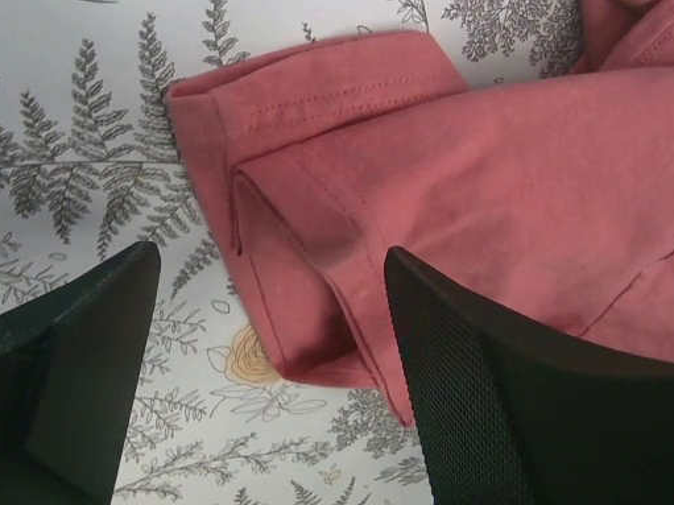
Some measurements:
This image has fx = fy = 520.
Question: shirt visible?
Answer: yes

